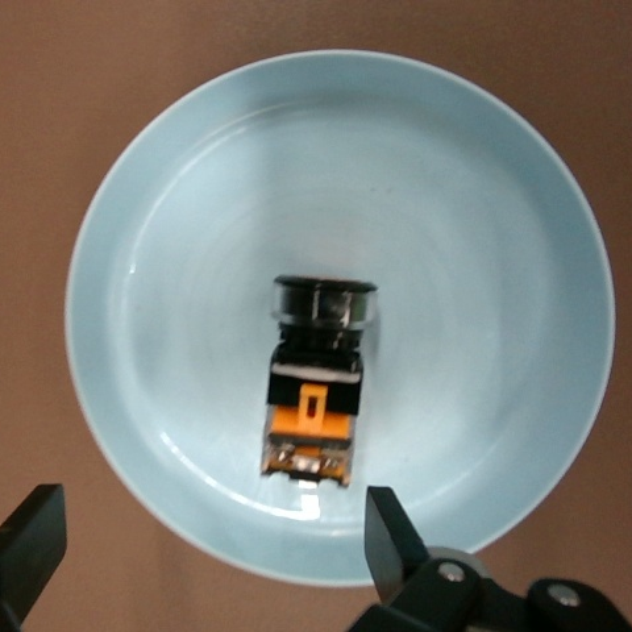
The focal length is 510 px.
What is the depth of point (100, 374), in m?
0.20
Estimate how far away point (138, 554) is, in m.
0.22
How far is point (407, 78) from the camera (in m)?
0.16
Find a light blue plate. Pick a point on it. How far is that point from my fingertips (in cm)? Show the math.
Where the fingertips would meet: at (215, 514), depth ≈ 16.4 cm
Light blue plate: at (373, 167), depth ≈ 17.6 cm
Forward = object depth - fingertip depth = 17.6 - 16.4 = 1.2 cm
Right of the fingertips ≈ 5.4 cm
Down from the fingertips ≈ -11.5 cm
Total distance = sqrt(forward^2 + right^2 + down^2) = sqrt(1.2^2 + 5.4^2 + (-11.5)^2) = 12.8 cm
